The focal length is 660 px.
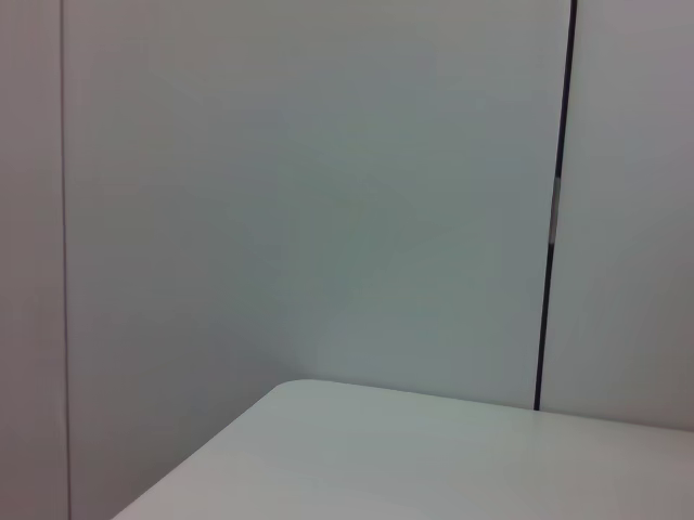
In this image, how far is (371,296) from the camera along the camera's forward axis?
508 millimetres

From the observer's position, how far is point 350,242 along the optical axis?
506 mm

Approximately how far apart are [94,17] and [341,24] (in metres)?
0.212

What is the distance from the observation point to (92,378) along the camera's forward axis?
23.57 inches

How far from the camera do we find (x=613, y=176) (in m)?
0.443

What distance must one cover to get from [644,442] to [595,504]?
0.349 ft

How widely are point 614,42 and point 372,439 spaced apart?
0.299 metres

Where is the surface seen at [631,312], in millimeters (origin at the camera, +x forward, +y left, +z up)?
(455, -199, -34)

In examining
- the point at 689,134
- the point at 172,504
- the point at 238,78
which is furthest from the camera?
the point at 238,78

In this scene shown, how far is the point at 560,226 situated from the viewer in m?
0.458

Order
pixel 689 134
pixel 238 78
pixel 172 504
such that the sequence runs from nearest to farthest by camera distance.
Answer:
pixel 172 504
pixel 689 134
pixel 238 78

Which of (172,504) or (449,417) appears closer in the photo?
(172,504)

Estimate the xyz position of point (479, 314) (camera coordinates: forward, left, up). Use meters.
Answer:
(0.485, -0.103, -0.038)

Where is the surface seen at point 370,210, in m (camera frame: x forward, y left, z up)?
(0.497, -0.023, 0.039)

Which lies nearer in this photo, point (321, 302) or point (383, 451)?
point (383, 451)

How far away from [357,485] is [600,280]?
0.223 metres

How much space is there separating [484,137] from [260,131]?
0.171 metres

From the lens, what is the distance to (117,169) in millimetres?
561

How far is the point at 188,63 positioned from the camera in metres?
0.525

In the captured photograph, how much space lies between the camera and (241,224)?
0.533 m

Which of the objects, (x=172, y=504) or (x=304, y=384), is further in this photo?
(x=304, y=384)

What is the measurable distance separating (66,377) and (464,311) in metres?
0.367

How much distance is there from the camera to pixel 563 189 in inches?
17.87
